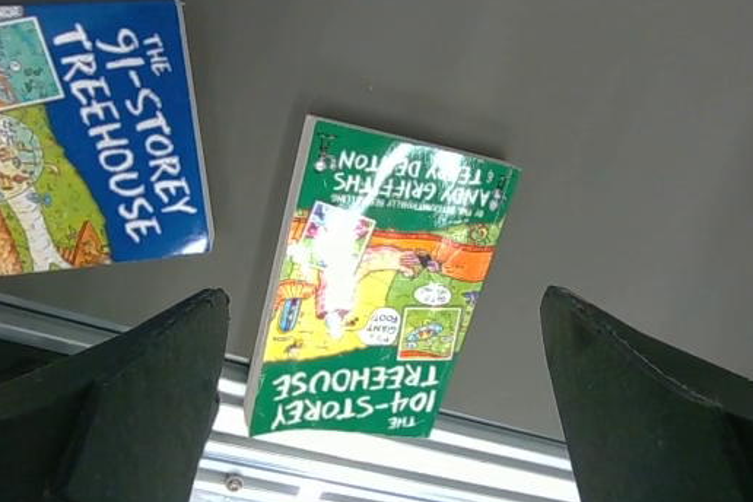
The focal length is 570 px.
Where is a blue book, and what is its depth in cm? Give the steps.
Location: (56, 158)
Opposite edges: (50, 5), (59, 269)
Size in the image = √((59 - 50)² + (269 - 5)²) = 264 px
Physical size ≈ 13.1 cm
Distance = focal length × physical size / size in the image = 570 × 13.1 / 264 = 28.3 cm
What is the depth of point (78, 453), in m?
0.08
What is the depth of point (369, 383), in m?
0.37
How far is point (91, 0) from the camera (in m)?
0.29
